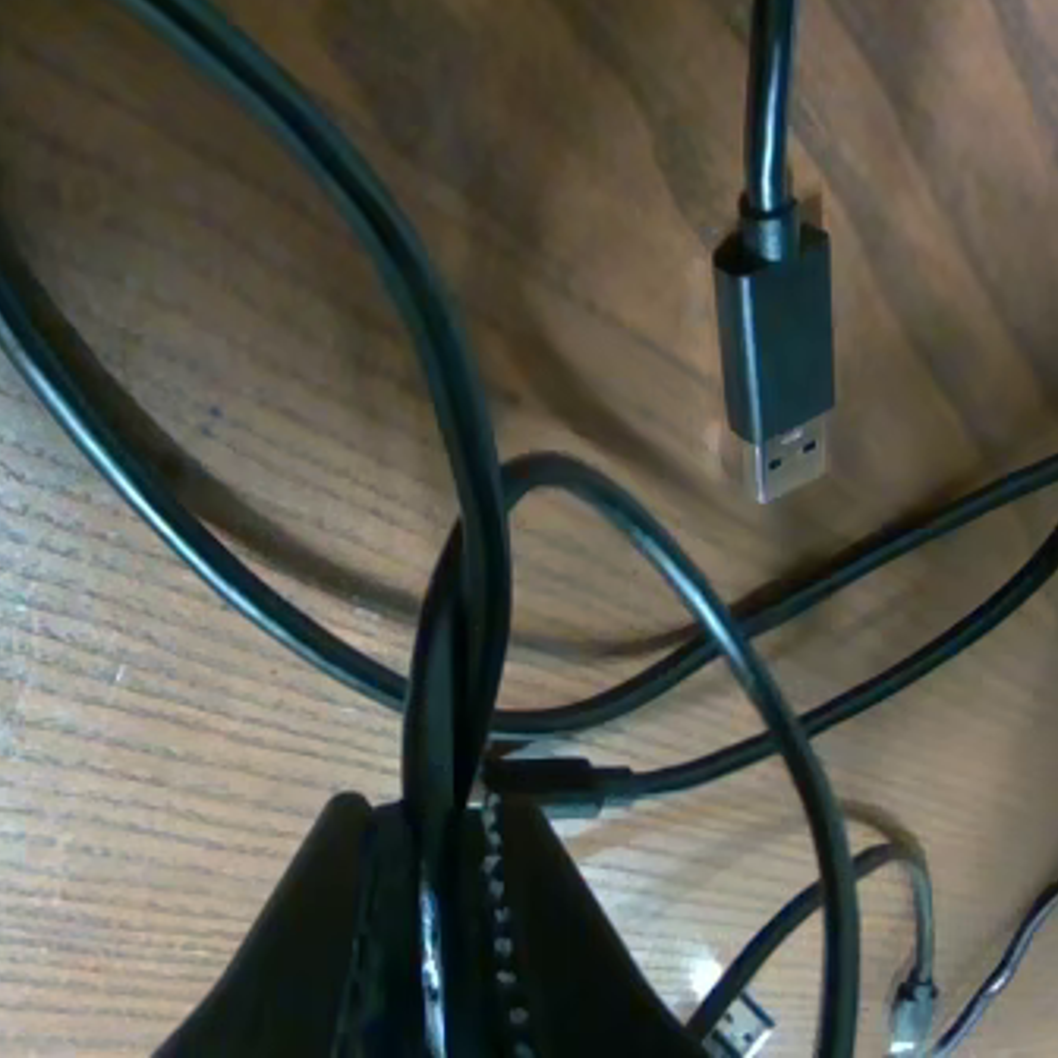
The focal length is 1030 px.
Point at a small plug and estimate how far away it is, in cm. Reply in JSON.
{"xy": [776, 275], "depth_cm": 13.1}
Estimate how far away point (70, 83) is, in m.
0.092
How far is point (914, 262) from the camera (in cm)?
14.8
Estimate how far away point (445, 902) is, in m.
0.084
